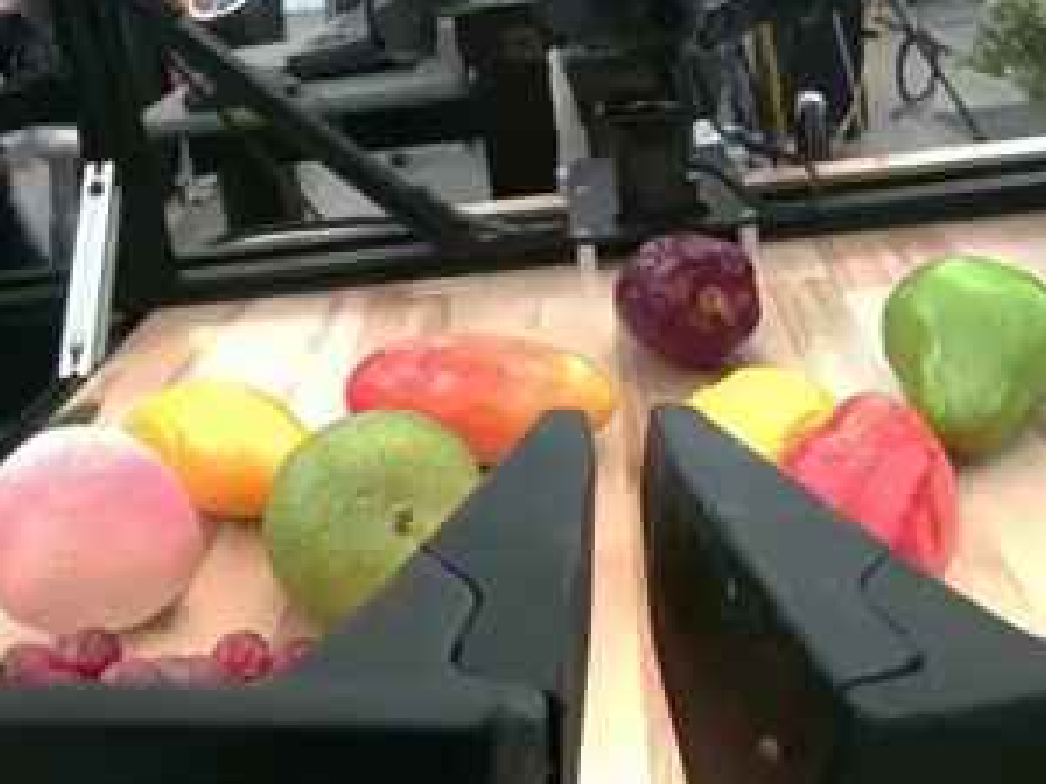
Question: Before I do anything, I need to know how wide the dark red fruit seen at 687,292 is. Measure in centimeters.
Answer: 6.8 centimeters

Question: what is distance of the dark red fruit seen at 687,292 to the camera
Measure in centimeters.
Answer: 55.5 centimeters

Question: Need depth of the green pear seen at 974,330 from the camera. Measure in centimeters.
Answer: 47.2 centimeters

